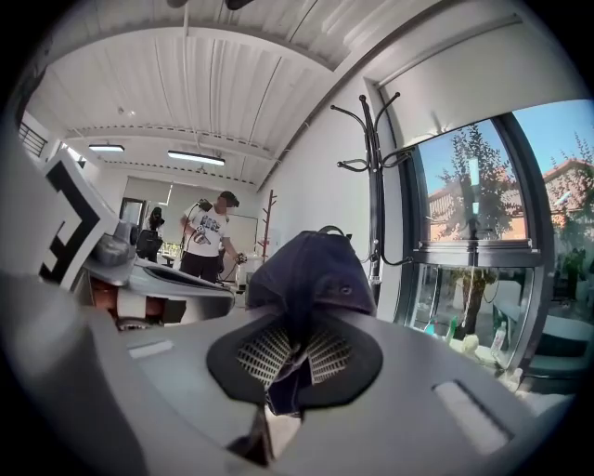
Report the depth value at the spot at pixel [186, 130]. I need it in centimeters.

170.3 cm

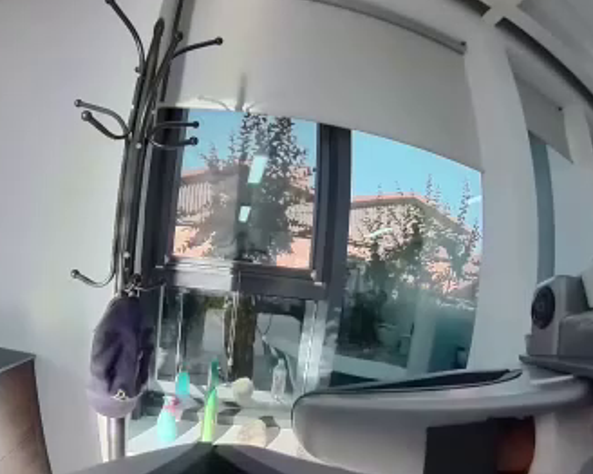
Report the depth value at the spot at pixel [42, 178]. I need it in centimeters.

66.6 cm

